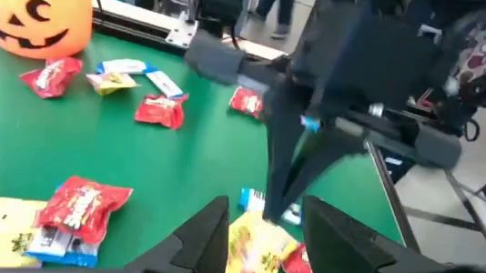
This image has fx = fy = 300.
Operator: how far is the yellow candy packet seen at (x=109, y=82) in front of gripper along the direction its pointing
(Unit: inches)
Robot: 14.8 inches
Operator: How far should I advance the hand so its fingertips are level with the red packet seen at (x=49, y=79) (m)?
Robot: 0.340 metres
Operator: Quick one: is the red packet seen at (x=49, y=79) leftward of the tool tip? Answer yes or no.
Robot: yes
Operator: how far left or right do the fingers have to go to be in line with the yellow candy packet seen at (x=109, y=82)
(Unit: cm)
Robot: left by 21.9 centimetres
